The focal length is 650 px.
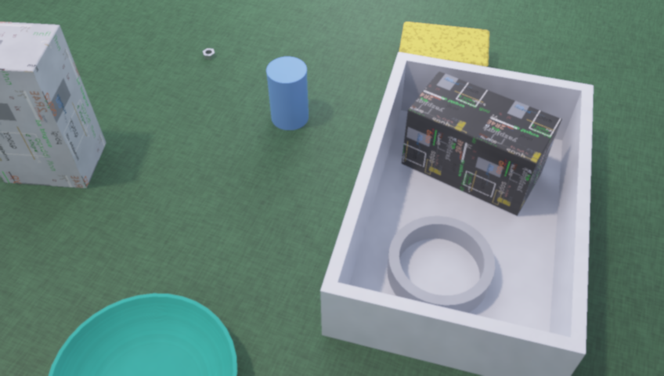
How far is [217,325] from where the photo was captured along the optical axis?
21.12 inches

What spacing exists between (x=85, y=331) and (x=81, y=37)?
0.44m

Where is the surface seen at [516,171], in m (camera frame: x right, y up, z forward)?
(0.170, 0.015, 0.599)

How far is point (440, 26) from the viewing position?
774 mm

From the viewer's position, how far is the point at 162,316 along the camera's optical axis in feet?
1.82

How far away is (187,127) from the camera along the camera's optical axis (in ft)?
2.37

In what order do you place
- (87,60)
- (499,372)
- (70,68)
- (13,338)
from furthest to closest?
(87,60) > (70,68) > (13,338) > (499,372)

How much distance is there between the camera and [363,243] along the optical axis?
2.035 ft

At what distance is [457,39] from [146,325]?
468mm

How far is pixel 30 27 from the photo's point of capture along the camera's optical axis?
0.58m

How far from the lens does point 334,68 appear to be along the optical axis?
0.79 meters

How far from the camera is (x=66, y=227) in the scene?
2.089ft

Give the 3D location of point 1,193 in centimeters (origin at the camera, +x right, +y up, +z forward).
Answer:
(-33.7, -0.6, 66.4)

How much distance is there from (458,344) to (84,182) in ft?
1.32

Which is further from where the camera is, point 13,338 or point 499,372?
point 13,338

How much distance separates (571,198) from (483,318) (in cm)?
16.8

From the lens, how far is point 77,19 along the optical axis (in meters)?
0.85

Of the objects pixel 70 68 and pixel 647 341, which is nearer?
pixel 647 341

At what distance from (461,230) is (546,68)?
0.969ft

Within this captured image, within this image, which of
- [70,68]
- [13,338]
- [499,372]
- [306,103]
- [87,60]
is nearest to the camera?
[499,372]

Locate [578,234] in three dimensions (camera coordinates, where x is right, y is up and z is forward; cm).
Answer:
(20.4, -3.9, 53.8)

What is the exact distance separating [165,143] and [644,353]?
510mm

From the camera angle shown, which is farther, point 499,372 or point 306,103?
point 306,103
